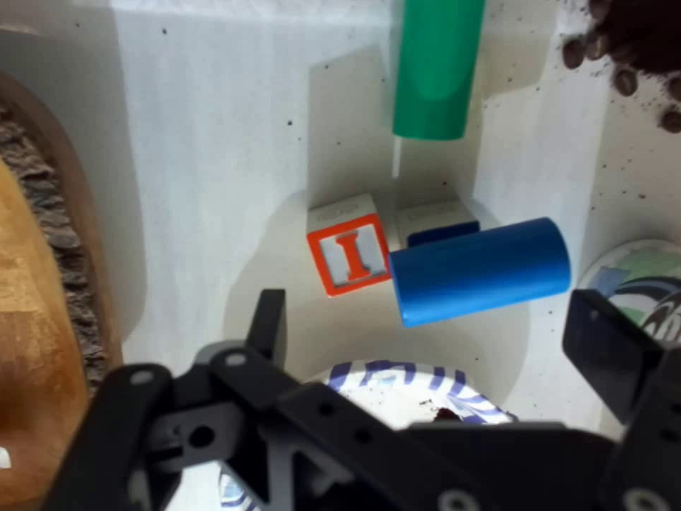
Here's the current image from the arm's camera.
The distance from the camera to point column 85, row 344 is 0.19 m.
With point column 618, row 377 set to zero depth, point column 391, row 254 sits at 0.06 m.
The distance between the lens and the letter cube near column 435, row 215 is 0.22 m.
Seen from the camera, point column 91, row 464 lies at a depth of 0.08 m.
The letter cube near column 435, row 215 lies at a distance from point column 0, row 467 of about 0.23 m.
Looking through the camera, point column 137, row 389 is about 0.10 m away.
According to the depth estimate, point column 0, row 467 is 0.24 m from the camera.
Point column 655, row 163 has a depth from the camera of 0.23 m.
